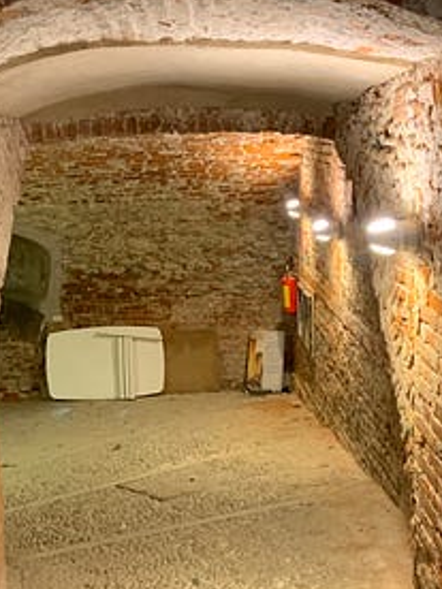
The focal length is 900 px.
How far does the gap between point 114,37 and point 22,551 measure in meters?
3.06

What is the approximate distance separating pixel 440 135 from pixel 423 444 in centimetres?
138

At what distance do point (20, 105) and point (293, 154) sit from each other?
348 centimetres

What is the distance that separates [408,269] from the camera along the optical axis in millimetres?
4259

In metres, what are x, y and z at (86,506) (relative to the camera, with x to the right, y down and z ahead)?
(-0.90, 1.42, 5.99)

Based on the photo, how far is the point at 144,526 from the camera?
558 cm

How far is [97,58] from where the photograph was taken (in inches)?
171

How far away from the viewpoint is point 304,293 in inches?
340

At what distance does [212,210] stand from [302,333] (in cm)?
148

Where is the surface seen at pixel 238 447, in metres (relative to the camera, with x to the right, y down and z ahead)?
(0.14, 1.23, 7.22)

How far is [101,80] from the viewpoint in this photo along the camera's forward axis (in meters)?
5.04

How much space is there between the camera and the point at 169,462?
6.90 metres

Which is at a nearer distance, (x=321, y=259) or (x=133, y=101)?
(x=133, y=101)

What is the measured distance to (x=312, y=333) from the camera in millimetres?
8151

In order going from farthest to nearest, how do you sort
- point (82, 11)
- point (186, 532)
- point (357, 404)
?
point (357, 404) → point (186, 532) → point (82, 11)

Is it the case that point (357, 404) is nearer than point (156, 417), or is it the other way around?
point (357, 404)

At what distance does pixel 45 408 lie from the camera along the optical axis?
29.7 feet

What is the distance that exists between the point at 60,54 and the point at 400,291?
1.97 meters

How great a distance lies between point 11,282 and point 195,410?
267 cm

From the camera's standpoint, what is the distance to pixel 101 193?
27.1 ft

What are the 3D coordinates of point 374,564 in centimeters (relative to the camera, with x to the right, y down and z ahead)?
(83, 146, 483)

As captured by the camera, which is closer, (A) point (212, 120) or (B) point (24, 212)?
(A) point (212, 120)

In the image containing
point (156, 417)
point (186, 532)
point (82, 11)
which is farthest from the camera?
point (156, 417)
